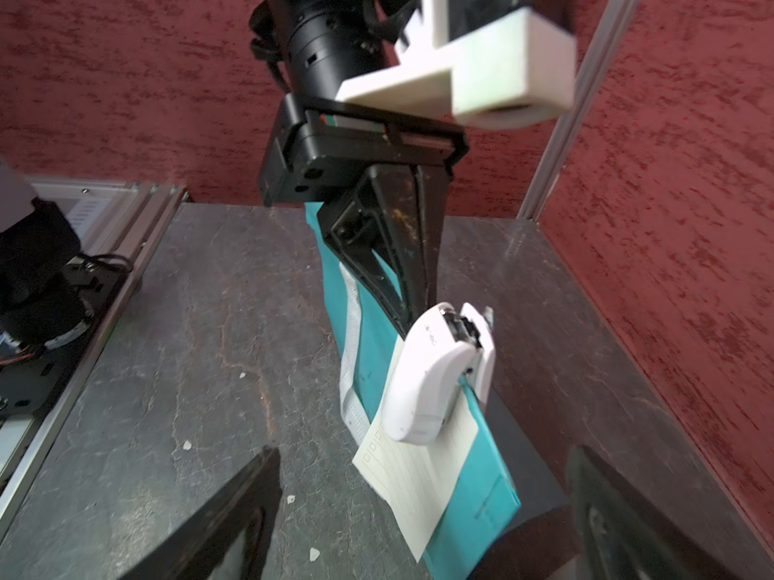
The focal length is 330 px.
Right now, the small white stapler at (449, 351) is 3 cm from the gripper tips.
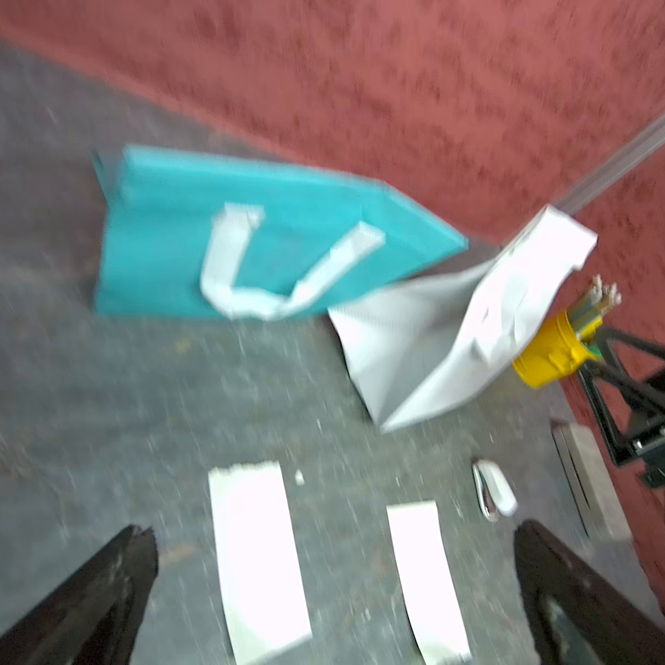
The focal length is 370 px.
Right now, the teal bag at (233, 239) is 20 cm from the gripper tips.
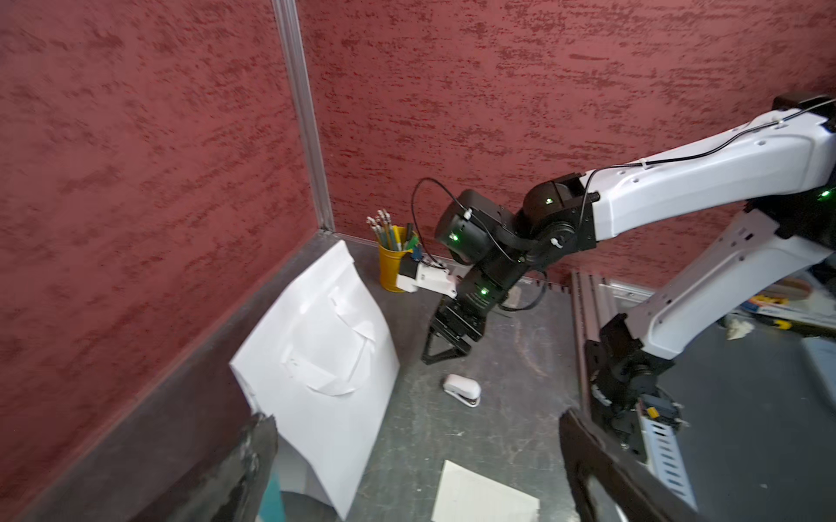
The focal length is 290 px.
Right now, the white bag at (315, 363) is 30 cm from the gripper tips.
